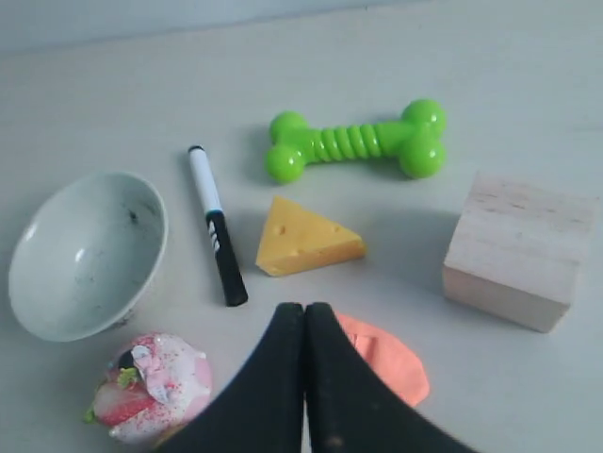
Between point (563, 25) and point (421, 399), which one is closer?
point (421, 399)

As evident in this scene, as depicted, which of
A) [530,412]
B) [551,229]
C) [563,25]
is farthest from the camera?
[563,25]

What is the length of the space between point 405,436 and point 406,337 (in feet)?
0.790

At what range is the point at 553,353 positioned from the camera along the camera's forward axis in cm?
26.7

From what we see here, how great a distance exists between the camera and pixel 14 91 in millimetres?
528

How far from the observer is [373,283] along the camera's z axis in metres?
0.315

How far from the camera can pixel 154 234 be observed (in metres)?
0.373

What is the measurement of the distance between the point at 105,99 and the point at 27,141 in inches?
3.65

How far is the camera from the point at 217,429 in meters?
0.065

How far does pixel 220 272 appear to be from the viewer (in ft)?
1.111

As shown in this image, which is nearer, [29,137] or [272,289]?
[272,289]

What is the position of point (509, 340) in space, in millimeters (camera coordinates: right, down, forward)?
(124, 78, 276)

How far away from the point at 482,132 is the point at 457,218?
0.230 feet

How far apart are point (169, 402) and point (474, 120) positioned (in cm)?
28.3

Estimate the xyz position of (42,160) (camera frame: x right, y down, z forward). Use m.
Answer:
(-0.255, -0.047, 0.466)

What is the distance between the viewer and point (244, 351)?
321 mm

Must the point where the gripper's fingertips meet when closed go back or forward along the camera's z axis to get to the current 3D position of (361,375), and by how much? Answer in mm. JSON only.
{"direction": "back", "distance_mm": 37}

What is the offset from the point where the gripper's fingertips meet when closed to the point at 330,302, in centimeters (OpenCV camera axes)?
(1.9, 3.1, 19.8)

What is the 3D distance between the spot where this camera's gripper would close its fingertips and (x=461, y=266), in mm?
148

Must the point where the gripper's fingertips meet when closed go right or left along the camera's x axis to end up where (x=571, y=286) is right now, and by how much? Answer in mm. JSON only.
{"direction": "right", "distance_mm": 128}

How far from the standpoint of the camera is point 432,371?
0.922 feet

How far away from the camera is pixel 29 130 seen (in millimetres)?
491

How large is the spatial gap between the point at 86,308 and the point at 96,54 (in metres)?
0.294

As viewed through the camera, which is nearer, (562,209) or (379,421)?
(379,421)

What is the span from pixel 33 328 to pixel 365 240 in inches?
9.22

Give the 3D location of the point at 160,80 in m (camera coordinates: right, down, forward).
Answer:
(-0.139, -0.127, 0.466)

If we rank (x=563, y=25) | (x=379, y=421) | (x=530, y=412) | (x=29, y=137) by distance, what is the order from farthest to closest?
(x=29, y=137) → (x=563, y=25) → (x=530, y=412) → (x=379, y=421)
